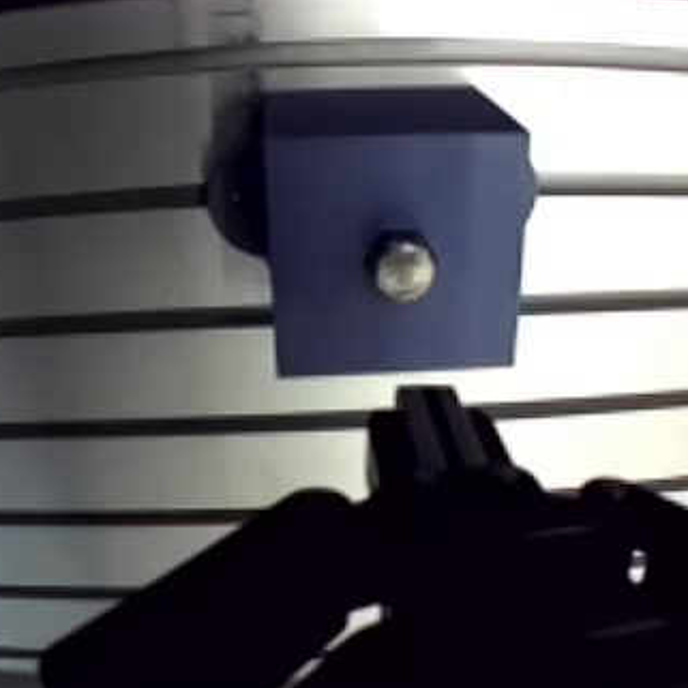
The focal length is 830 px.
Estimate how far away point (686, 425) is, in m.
0.347
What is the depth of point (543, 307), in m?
0.323
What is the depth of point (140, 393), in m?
0.336
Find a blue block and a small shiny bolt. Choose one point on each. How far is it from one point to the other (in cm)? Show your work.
Blue block: pixel (393, 161), depth: about 22.0 cm
Small shiny bolt: pixel (404, 258), depth: about 22.6 cm
Difference across the image: about 2.6 cm
Depth difference = 22.6 - 22.0 = 0.6 cm
Straight-line distance = sqrt(difference across the image^2 + depth difference^2) = sqrt(2.6^2 + 0.6^2) = 2.7 cm
